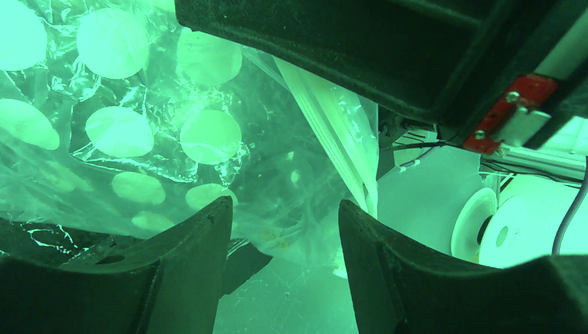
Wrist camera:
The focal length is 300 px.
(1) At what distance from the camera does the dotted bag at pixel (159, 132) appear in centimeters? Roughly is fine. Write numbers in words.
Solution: Twenty-seven centimetres
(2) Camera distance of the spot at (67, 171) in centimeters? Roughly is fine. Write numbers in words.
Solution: Twenty-four centimetres
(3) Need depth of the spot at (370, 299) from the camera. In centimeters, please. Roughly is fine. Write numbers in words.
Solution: Ten centimetres
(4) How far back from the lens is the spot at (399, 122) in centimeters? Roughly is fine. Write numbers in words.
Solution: Forty-six centimetres
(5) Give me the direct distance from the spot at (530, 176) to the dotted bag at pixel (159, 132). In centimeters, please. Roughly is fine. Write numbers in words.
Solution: Seventy-three centimetres
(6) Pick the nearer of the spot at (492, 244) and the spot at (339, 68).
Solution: The spot at (339, 68)
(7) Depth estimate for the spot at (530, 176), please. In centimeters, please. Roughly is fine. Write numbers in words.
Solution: Sixty-three centimetres
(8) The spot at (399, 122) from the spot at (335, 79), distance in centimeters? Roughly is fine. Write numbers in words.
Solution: Forty-one centimetres
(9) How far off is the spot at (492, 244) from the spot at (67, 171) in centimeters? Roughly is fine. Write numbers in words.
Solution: Eighty-two centimetres
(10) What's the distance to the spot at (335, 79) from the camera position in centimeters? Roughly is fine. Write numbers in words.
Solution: Eight centimetres
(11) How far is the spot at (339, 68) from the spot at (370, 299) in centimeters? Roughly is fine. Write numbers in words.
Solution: Seven centimetres
